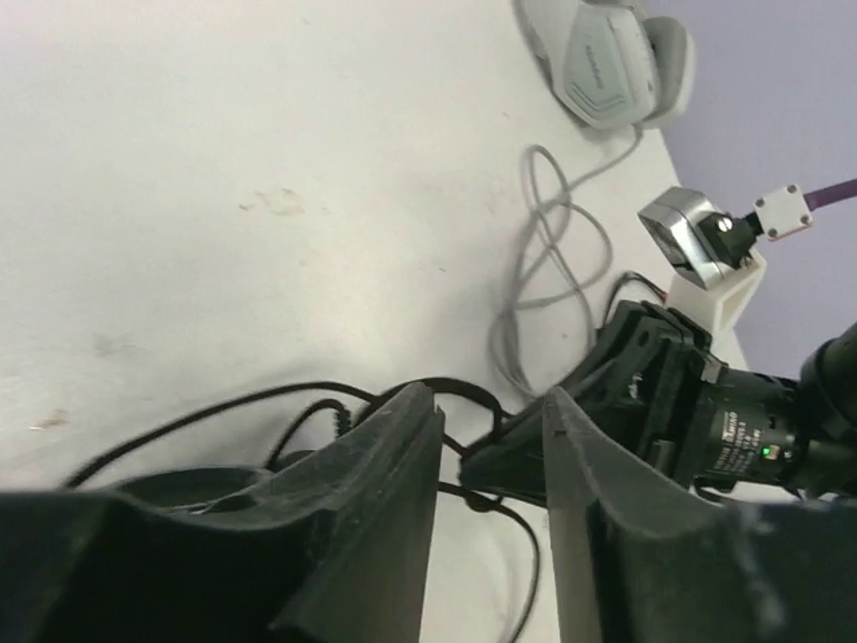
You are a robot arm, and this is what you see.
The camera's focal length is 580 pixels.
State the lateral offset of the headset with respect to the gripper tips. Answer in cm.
9.7 centimetres right.
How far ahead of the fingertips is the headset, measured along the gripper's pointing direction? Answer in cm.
Approx. 42.2 centimetres.
